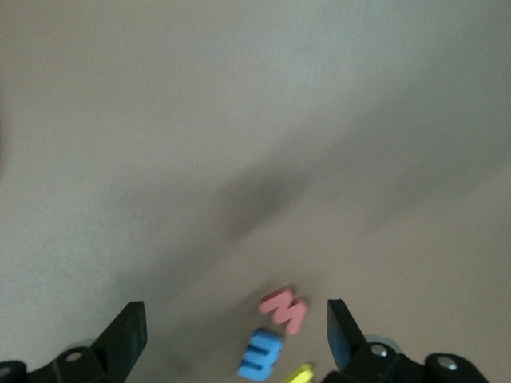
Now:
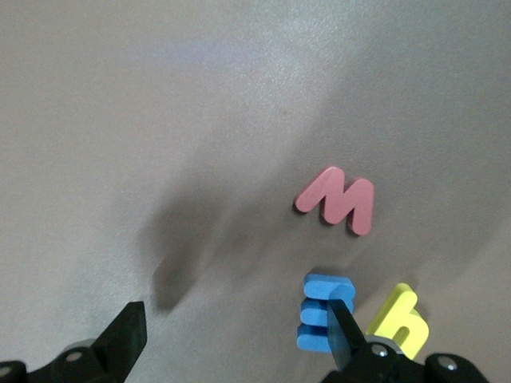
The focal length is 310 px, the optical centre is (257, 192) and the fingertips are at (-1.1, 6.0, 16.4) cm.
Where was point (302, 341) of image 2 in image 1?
[241, 370]
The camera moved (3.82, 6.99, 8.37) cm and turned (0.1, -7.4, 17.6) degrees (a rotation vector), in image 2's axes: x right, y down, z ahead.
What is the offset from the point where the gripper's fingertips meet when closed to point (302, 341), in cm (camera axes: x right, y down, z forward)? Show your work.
Match in image 1: (241, 370)
Lens distortion: small
With the camera's turn undone = (241, 370) rotated by (-0.1, 7.4, -17.6) degrees = (336, 363)
Parallax in x = 336 − 302 = 34 px
Pixels from centre = 336 − 257 = 79 px
Depth = (focal length × move right − pixels from centre × move ahead) / parallax = (310 × 3.82 − 79 × 8.37) / 34 = (1184.2 − 661.23) / 34 = 522.97 / 34 = 15.4 cm
Right of the camera = (x − centre x) × depth / focal length = (302 − 257) × 15.4 / 310 = 2.2 cm
Down from the camera = (y − centre y) × depth / focal length = (341 − 192) × 15.4 / 310 = 7.4 cm
From the fingertips = (right, down, depth) − fingertips = (2.2, 7.4, 15.4) − (-1.1, 6.0, 16.4) = (3.3, 1.4, -1.0) cm
Would closing now pinch that exact spot? maybe
